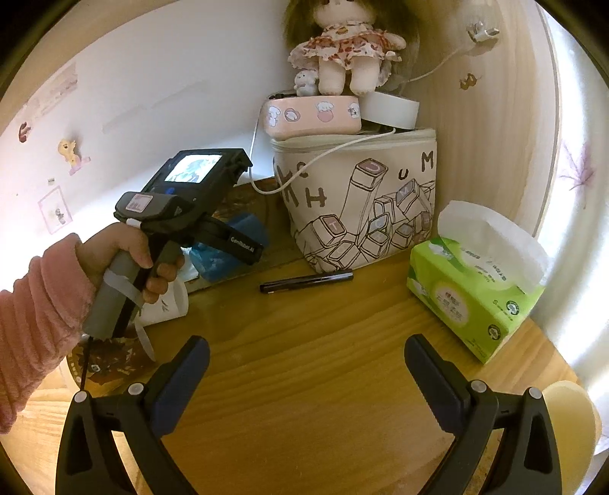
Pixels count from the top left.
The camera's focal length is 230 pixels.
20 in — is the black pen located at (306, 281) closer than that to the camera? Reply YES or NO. YES
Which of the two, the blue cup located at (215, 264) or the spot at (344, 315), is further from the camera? blue cup located at (215, 264)
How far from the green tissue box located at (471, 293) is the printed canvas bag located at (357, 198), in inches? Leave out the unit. 5.9
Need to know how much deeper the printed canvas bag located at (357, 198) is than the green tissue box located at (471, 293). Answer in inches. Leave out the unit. 3.1
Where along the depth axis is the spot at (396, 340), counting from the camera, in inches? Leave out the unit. 8.4
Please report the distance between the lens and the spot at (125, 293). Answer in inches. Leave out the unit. 5.9
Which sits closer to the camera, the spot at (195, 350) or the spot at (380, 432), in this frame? spot at (195, 350)
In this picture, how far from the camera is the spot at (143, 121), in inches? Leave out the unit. 8.6
